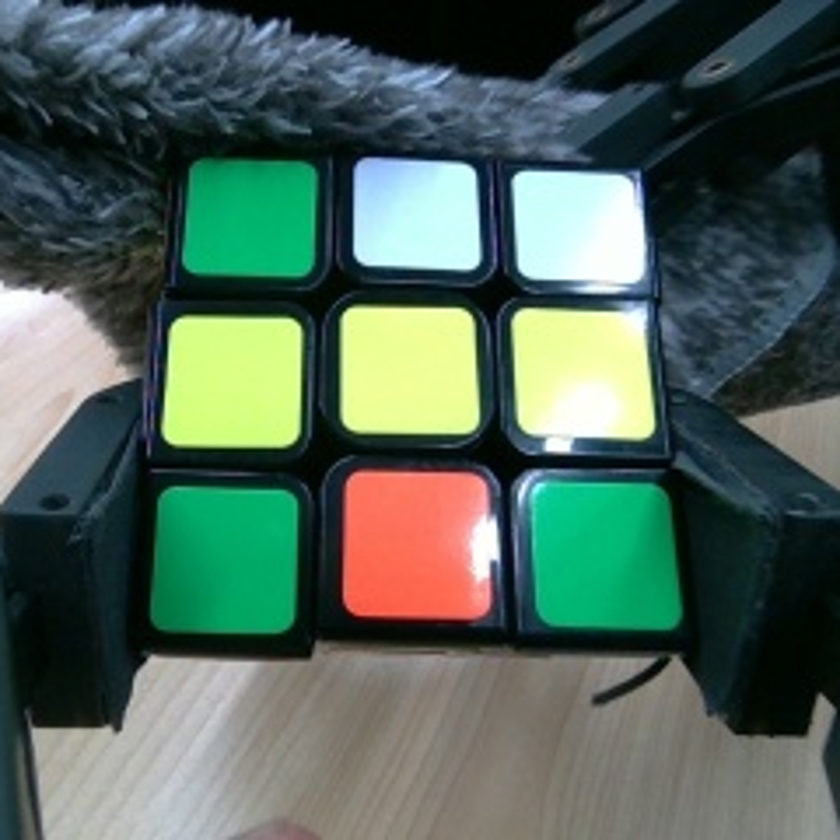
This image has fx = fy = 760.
Question: in the image, relative to the grey fuzzy cloth seen at (29, 110), is the colour puzzle cube seen at (407, 435) left or right?
Answer: right

Question: Is the colour puzzle cube seen at (407, 435) skinnier than 10 cm? Write 1 for yes and 0 for no.
Answer: 1

Question: To get the grey fuzzy cloth seen at (29, 110) onto the colour puzzle cube seen at (407, 435), is the required image direction down or up?
Answer: down

